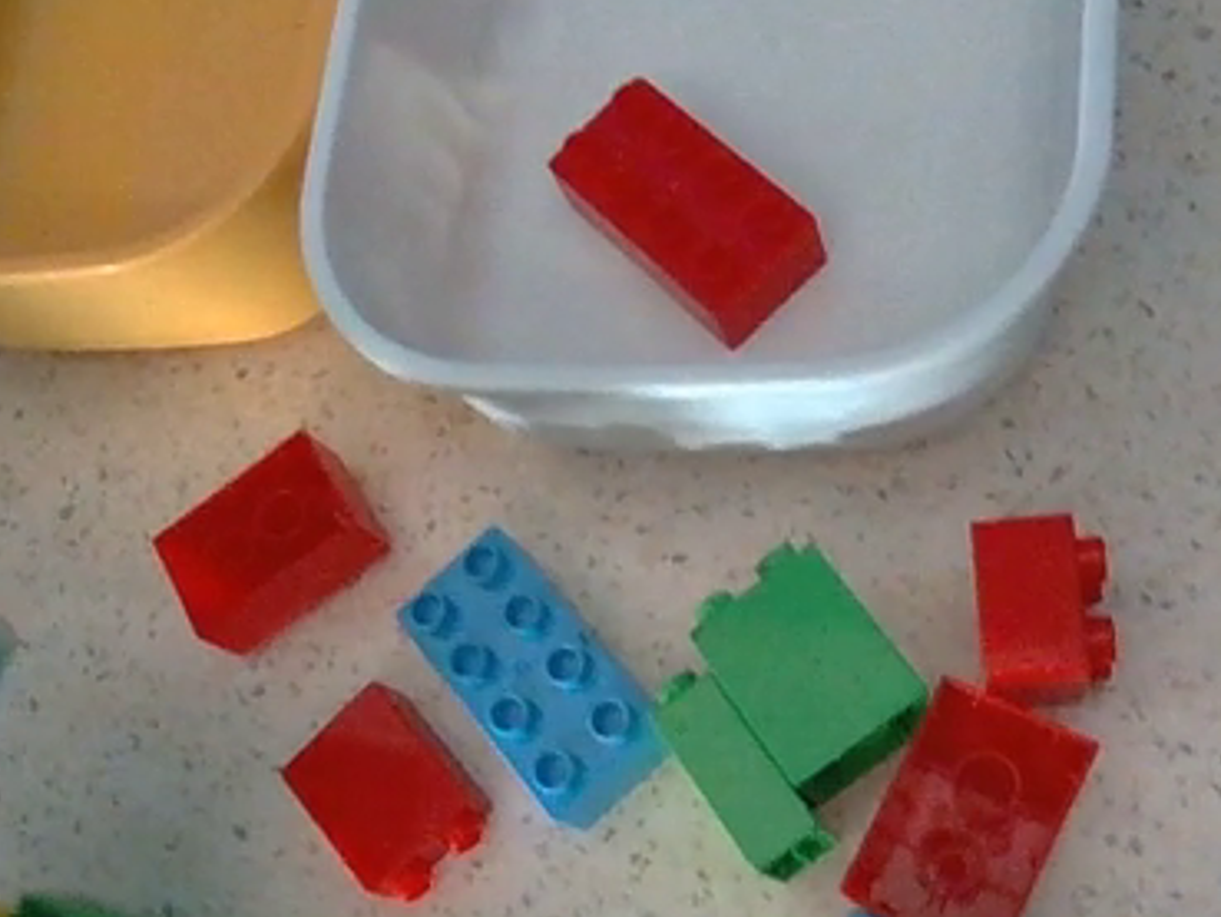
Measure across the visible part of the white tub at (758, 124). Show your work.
True size ≈ 16.1 cm
Opposite edges: (319, 124), (1110, 124)
Size in pixels = 1110 - 319 = 791 px
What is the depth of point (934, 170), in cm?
30.7
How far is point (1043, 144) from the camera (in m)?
0.301
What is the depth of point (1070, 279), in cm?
29.1
